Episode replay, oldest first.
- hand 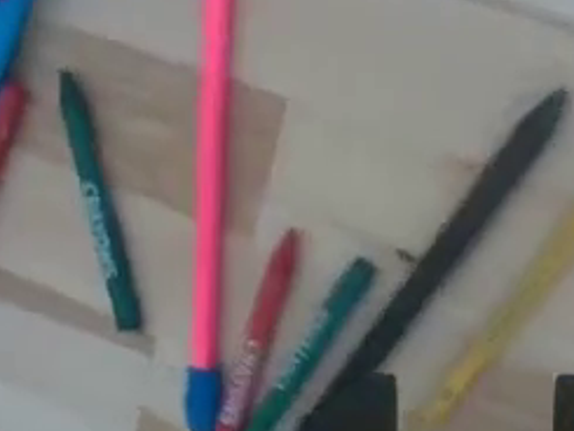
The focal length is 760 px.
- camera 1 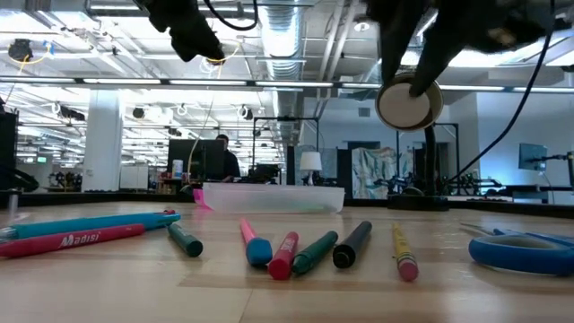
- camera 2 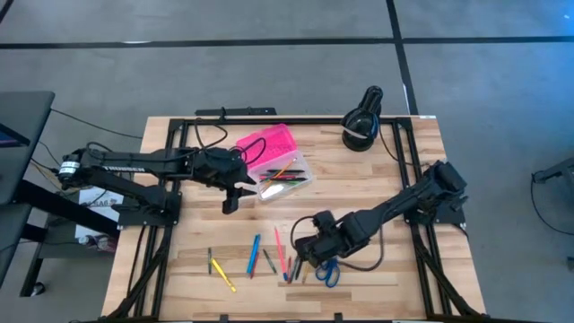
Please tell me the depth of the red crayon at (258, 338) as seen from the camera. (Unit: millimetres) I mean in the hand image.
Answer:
246 millimeters
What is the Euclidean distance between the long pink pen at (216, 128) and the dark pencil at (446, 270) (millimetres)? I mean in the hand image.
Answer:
84 millimeters
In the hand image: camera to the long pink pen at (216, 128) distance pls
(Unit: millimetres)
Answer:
244 millimeters
